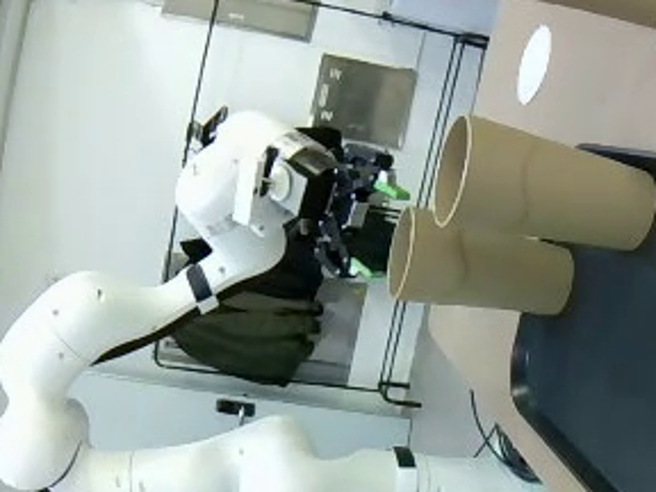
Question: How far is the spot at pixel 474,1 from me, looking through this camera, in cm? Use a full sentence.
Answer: From the viewpoint of this photo, the spot at pixel 474,1 is 419 centimeters away.

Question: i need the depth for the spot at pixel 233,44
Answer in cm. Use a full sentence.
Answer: The estimated depth of the spot at pixel 233,44 from the camera is 427 centimeters.

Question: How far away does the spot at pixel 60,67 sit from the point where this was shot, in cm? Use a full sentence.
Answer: The z-distance from the camera to the spot at pixel 60,67 is 418 centimeters.

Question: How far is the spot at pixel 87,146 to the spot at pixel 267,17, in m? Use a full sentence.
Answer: The segment joining the spot at pixel 87,146 and the spot at pixel 267,17 has a length of 1.14 meters.

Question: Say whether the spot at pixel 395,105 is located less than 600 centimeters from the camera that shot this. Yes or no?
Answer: Yes.

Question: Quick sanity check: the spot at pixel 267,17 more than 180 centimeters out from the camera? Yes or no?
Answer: Yes.

